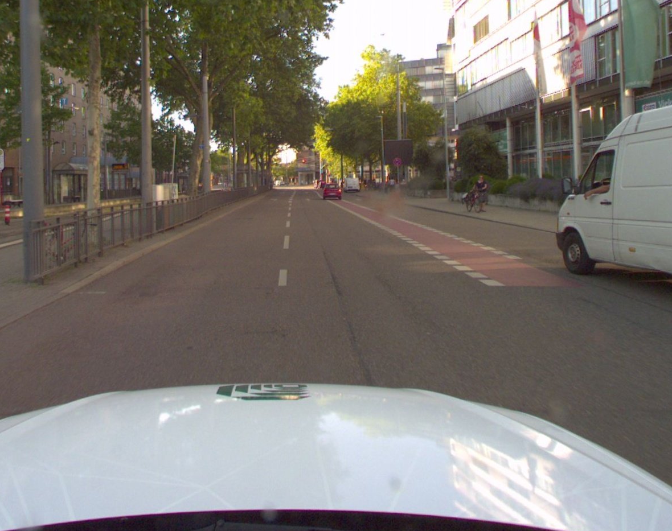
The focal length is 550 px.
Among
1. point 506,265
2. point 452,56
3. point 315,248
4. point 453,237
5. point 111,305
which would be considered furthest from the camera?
point 452,56

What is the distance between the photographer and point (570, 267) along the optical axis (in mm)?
10360

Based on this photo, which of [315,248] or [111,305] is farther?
[315,248]

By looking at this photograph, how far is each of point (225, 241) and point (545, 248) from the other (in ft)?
24.2

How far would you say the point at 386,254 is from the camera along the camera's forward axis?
11599 millimetres

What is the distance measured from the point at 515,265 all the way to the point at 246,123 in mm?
40423

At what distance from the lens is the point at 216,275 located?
29.1ft

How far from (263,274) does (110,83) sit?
30803mm

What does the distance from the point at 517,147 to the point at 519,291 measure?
46.1m

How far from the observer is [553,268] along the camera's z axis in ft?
33.1

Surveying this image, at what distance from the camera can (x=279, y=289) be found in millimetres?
7783

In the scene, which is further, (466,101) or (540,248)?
(466,101)

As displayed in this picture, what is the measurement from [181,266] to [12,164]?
55181 mm

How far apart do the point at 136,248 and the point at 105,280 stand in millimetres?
3392

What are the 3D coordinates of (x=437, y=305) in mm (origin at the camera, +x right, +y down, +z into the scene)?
(1141, 432, 7013)

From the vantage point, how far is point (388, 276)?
8862mm

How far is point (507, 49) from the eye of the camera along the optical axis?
46322 millimetres

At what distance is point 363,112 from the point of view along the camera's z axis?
255 ft

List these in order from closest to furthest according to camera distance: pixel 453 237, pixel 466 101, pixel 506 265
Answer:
pixel 506 265, pixel 453 237, pixel 466 101

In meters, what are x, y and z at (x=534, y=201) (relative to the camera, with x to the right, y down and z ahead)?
(8.33, -2.89, 25.23)

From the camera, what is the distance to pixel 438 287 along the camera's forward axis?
26.6ft

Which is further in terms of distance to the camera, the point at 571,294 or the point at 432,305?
the point at 571,294

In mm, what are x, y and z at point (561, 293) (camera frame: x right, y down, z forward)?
(2863, 305, 7904)
